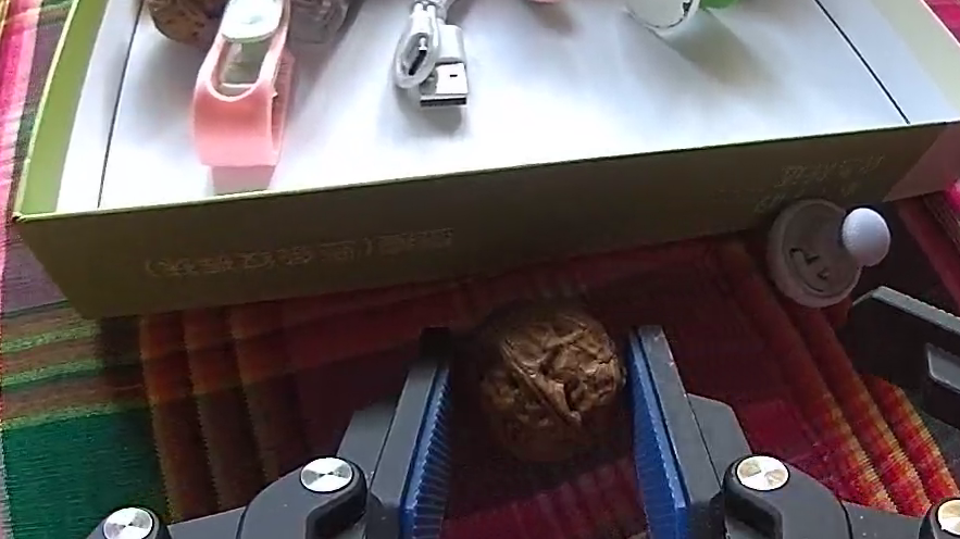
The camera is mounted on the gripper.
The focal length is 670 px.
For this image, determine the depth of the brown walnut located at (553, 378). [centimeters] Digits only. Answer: 10
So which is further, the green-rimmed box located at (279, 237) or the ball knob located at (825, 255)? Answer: ball knob
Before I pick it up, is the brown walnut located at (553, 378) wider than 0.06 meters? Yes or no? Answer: No.
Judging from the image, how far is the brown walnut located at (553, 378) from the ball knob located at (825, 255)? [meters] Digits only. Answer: 0.07
